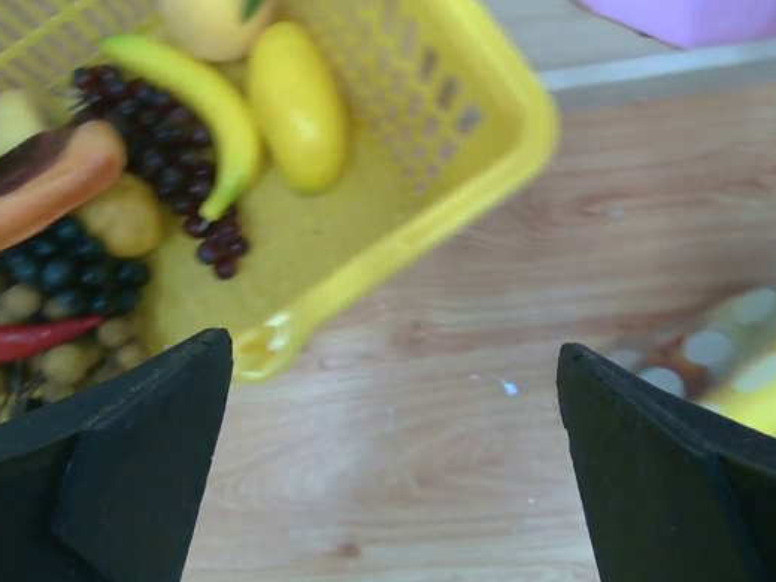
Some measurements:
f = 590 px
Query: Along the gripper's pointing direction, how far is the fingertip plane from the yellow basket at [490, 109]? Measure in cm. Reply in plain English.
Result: 12.3cm in the pointing direction.
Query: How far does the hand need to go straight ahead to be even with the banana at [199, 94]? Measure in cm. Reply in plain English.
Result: About 28.7cm, forward only.
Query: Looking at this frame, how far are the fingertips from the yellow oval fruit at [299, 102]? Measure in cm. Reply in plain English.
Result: Estimated at 29.2cm.
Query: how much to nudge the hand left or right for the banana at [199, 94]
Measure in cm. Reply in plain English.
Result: 14.7cm to the left or so.
